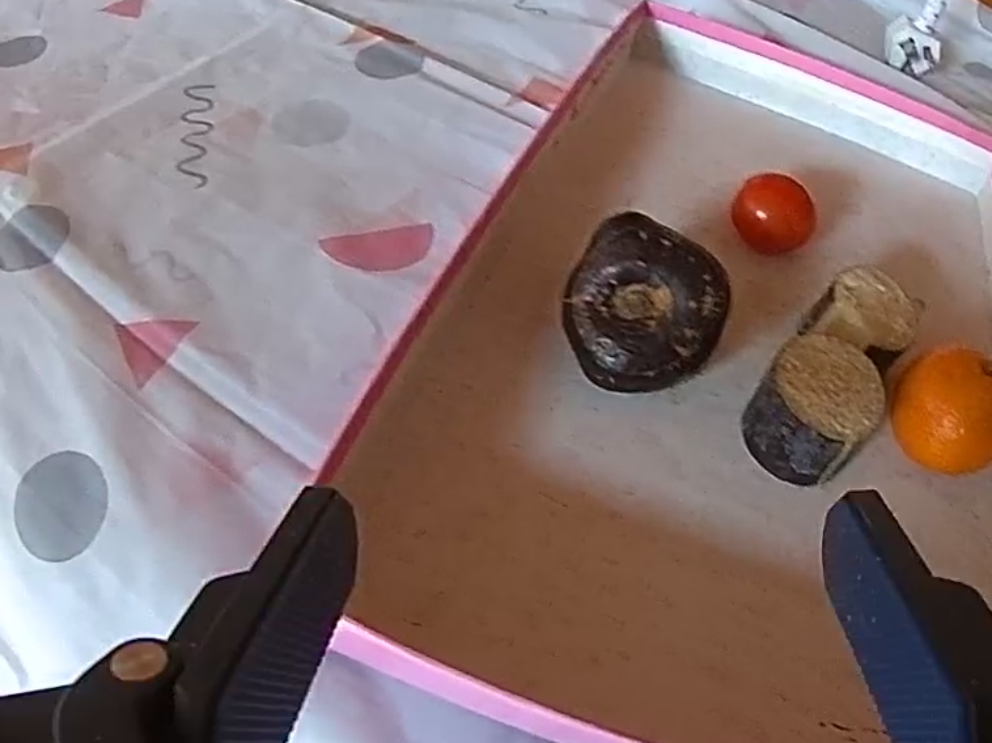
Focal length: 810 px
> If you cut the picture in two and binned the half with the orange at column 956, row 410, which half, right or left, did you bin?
right
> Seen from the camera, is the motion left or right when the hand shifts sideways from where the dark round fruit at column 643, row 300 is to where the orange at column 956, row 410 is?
right
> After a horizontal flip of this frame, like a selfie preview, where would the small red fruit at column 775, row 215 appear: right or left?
left
